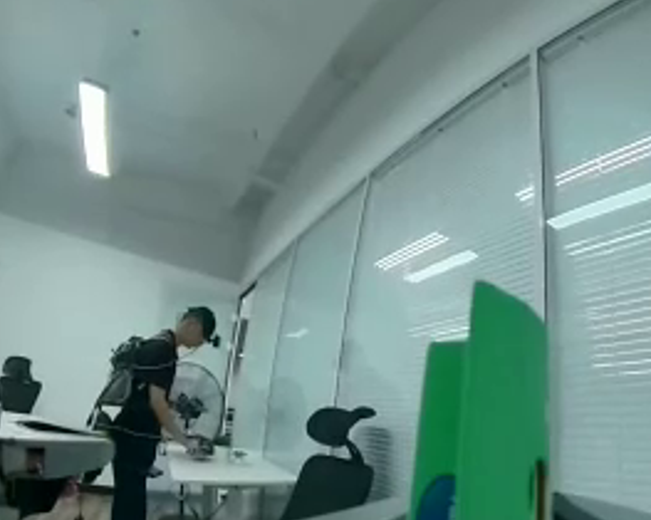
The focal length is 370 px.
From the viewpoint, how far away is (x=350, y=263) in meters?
1.888

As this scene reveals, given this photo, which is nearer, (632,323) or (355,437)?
(632,323)

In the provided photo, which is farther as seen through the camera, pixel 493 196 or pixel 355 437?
pixel 355 437

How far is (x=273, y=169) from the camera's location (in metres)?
3.878

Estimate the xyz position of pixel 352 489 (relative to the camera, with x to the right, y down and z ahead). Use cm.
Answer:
(3.6, 68.5, 104.5)

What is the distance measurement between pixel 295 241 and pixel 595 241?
2.352m

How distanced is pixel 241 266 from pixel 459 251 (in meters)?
3.733

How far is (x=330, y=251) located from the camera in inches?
86.18

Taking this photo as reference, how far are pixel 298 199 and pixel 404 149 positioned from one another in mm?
1532

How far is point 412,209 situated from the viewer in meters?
1.477

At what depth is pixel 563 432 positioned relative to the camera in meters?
0.612

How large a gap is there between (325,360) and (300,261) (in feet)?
3.182

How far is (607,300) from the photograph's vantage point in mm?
607

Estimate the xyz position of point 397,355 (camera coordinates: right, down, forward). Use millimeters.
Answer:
(236, 331, 1279)

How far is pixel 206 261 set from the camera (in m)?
4.569

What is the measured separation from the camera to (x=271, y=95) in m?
2.900

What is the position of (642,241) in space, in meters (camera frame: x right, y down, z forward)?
(0.619, -0.059, 0.569)

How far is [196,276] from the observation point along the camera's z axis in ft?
14.839

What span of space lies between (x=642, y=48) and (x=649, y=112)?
0.779 ft

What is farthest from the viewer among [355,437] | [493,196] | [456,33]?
[456,33]

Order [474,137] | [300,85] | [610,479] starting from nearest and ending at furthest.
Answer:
[610,479] → [474,137] → [300,85]

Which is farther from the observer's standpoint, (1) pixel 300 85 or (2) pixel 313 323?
(1) pixel 300 85

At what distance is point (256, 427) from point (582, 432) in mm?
2594
